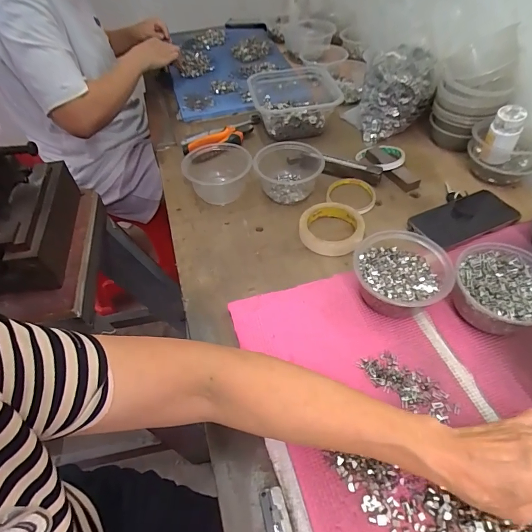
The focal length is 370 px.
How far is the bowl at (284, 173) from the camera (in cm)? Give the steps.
Edge pixels: (253, 165), (324, 165)
Real span ≈ 12.3 cm
Span in pixels = 324 − 253 = 71 px
Distance = focal length × real span / span in pixels = 370 × 12.3 / 71 = 64.1 cm
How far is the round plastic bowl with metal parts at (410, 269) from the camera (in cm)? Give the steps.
Edge pixels: (354, 272), (455, 272)
Real span ≈ 12.8 cm
Span in pixels = 455 − 354 = 101 px
Distance = focal length × real span / span in pixels = 370 × 12.8 / 101 = 46.9 cm
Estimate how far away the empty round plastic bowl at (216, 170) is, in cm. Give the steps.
Edge pixels: (181, 168), (251, 168)
Real span ≈ 12.0 cm
Span in pixels = 251 − 181 = 70 px
Distance = focal length × real span / span in pixels = 370 × 12.0 / 70 = 63.4 cm
